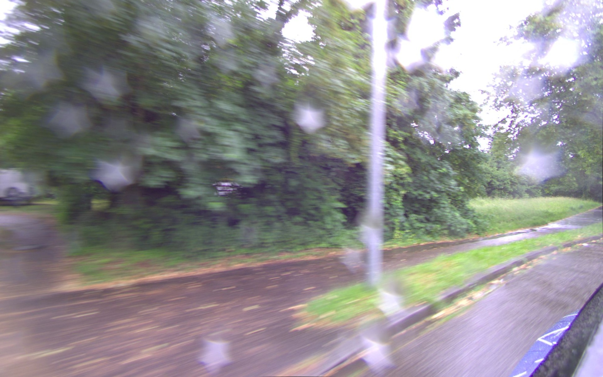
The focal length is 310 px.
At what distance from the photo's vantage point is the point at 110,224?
26.3 feet

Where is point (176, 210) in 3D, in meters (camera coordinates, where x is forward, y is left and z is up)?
(8.45, 3.30, -0.66)

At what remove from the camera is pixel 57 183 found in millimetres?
16012

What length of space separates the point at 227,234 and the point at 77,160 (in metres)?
3.70

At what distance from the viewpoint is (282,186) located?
11.6 meters

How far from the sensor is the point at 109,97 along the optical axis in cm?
614

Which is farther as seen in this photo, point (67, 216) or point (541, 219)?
point (541, 219)

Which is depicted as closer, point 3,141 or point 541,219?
point 3,141

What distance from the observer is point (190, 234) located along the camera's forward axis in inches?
282

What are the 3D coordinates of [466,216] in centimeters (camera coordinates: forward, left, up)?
(1753, -949, -173)

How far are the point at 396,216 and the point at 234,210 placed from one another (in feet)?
24.1

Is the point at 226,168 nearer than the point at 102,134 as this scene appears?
Yes

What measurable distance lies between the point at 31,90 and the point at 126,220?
441 cm

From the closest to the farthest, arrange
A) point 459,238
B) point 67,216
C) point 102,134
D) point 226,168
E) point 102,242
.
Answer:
point 226,168 < point 102,134 < point 102,242 < point 67,216 < point 459,238

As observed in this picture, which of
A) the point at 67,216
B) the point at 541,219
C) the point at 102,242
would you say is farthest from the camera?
the point at 541,219

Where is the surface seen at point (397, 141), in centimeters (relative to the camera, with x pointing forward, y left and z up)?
(1373, -439, 185)

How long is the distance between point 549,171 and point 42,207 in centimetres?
3312

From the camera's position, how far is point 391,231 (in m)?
12.8

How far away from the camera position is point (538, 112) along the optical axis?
71.5ft

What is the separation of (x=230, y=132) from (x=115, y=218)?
15.7ft

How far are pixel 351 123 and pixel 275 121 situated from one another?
8.00 ft

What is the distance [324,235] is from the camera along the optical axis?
35.3 ft

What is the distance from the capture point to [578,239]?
8808mm
